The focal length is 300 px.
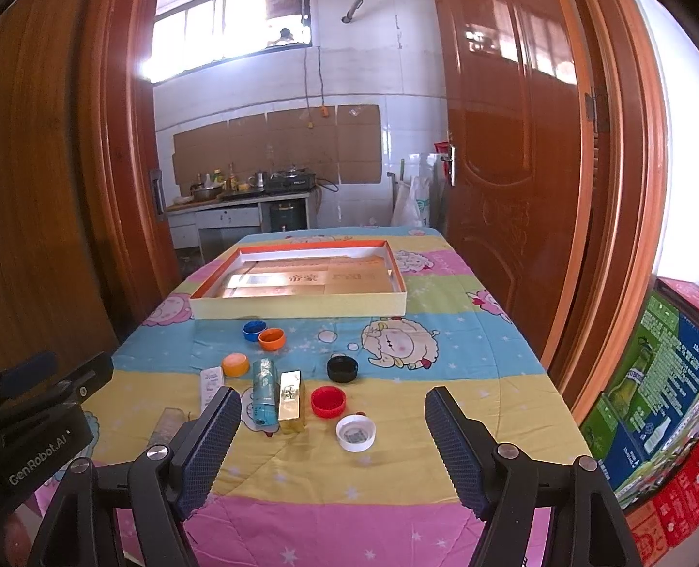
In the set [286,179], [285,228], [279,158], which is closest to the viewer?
[286,179]

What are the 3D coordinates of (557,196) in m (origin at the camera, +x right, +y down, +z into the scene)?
(0.457, -0.203, 0.522)

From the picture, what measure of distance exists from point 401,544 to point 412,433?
95 millimetres

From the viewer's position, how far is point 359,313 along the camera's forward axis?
0.38m

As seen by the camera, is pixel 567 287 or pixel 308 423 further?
pixel 567 287

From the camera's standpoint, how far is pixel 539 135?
0.54 metres

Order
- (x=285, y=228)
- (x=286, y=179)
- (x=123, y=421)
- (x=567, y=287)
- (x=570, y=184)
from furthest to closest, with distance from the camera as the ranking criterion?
(x=285, y=228) → (x=286, y=179) → (x=567, y=287) → (x=570, y=184) → (x=123, y=421)

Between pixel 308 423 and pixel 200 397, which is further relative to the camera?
pixel 200 397

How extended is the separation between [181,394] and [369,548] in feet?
0.73

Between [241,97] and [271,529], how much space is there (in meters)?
2.64

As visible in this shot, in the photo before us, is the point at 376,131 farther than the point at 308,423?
Yes

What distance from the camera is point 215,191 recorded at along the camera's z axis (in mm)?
1952

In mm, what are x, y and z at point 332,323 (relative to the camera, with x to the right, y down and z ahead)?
(-21, 49, 366)

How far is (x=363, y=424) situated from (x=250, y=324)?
201mm

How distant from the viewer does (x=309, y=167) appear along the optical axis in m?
2.25

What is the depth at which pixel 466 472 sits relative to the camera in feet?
0.22

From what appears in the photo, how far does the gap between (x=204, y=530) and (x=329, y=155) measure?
2394 mm

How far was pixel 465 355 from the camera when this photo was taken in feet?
0.98

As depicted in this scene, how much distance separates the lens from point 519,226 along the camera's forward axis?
704 mm

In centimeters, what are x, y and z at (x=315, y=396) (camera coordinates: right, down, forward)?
(-2.8, 9.6, 24.1)

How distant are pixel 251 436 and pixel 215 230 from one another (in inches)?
87.41

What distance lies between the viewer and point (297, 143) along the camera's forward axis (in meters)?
2.17

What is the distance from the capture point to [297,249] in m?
0.57
